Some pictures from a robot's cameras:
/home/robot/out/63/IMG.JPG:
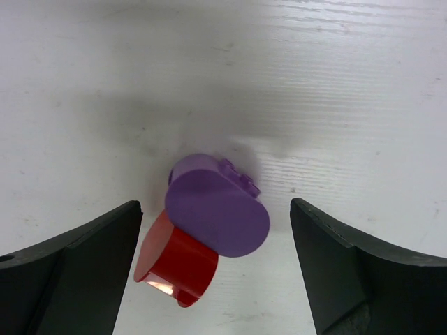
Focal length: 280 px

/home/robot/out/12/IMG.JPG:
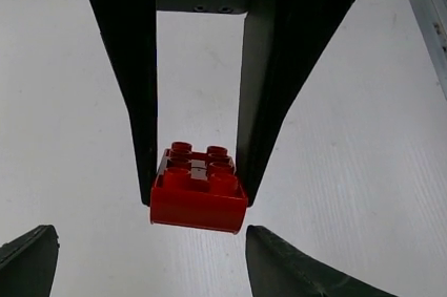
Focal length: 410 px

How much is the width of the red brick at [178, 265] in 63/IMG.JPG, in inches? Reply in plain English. Somewhere near 1.2 inches.
